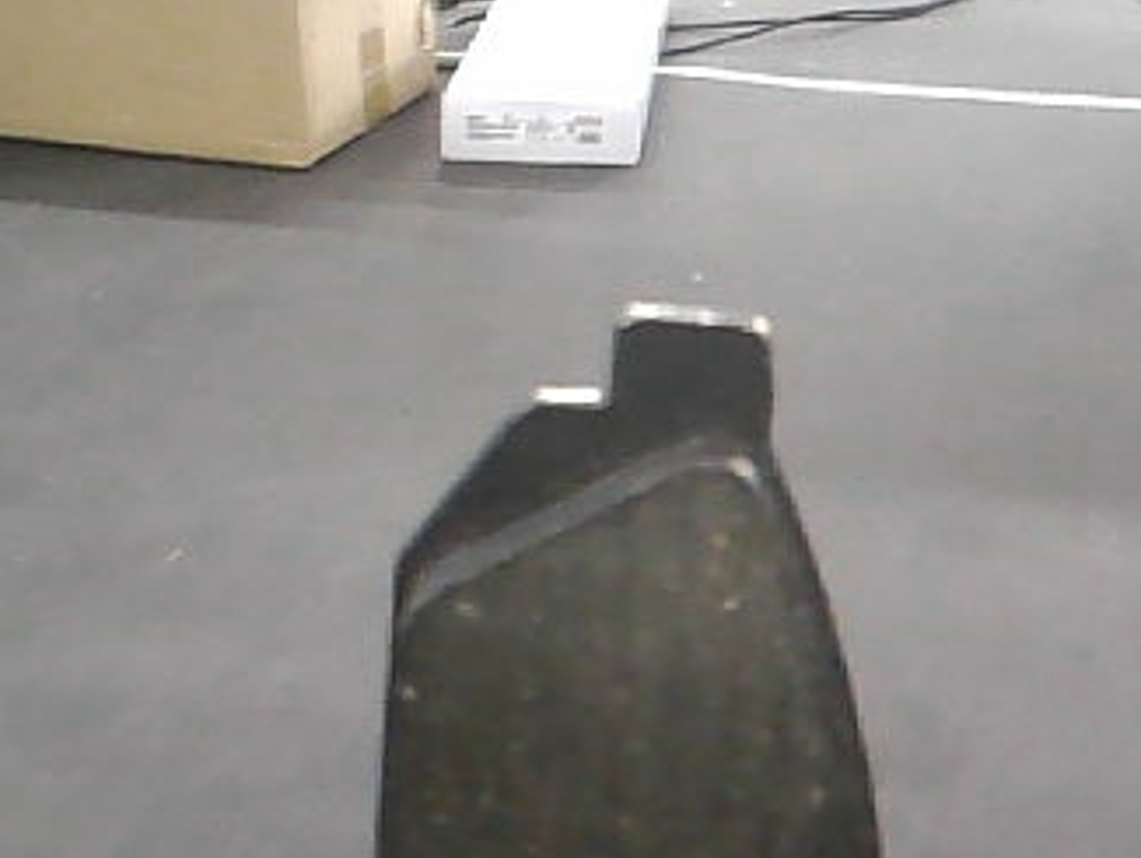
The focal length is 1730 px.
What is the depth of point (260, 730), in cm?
60.4
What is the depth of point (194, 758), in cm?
59.0
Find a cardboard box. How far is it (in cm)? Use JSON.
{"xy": [246, 26], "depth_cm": 112.7}
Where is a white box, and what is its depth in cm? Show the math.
Location: (551, 82)
Edges: (469, 47), (654, 55)
Size in the image = √((654 − 469)² + (55 − 47)²) = 185 px
True size ≈ 13.6 cm
Distance from the camera = focal length × true size / size in the image = 1730 × 13.6 / 185 = 127.2 cm
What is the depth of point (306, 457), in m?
0.795
